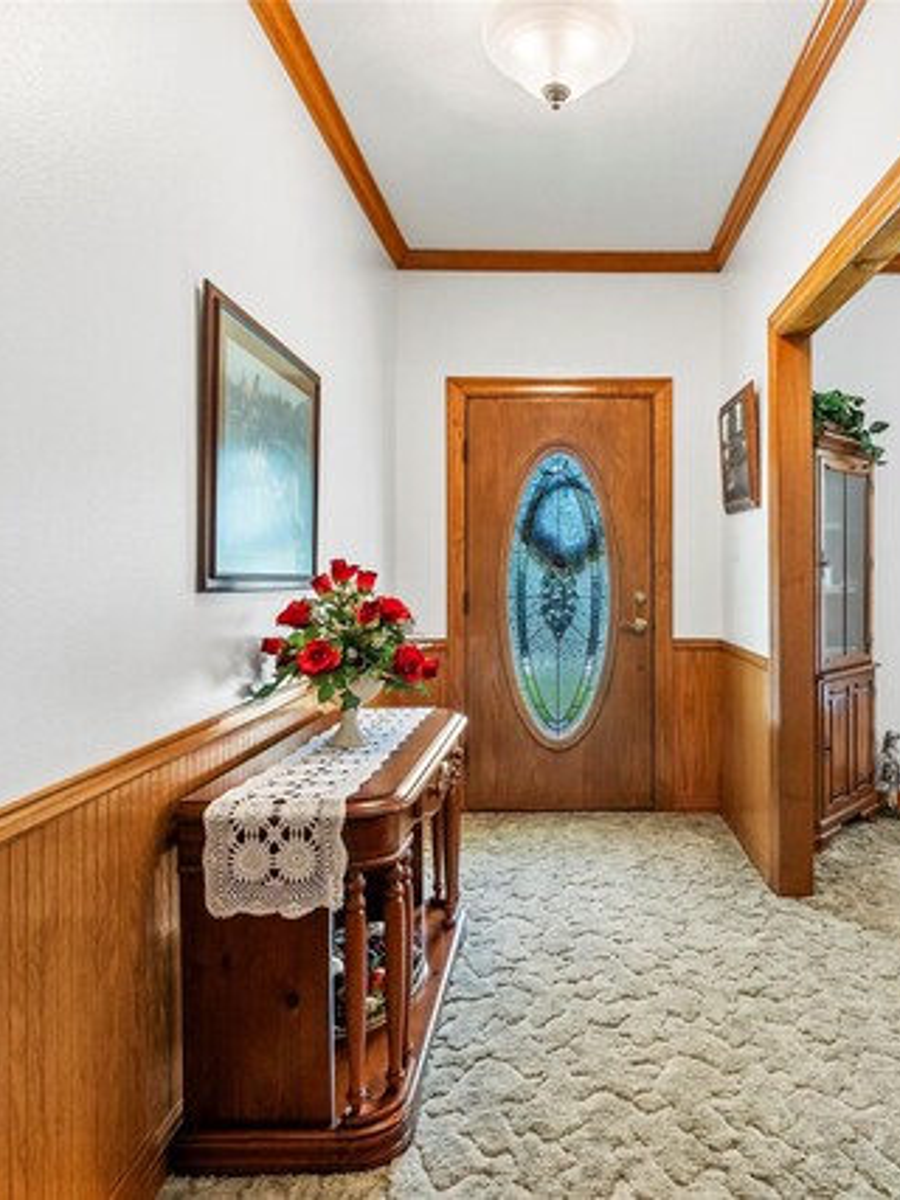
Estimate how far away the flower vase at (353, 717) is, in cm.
207.8
